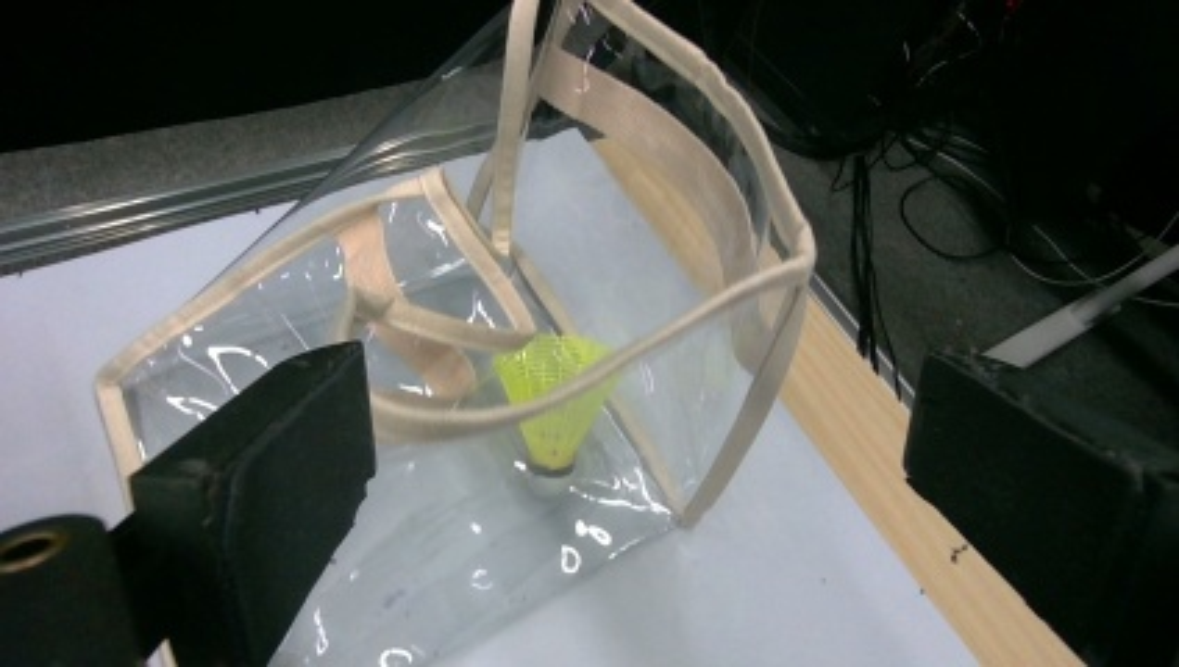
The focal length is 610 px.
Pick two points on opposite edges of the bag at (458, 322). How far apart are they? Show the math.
Actual size ≈ 24.9 cm
Endpoints: (329, 177), (650, 536)
Size in pixels = √((650 - 329)² + (536 - 177)²) = 482 px
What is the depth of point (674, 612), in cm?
31.2
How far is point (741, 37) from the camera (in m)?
1.408
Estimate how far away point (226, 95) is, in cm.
109.9
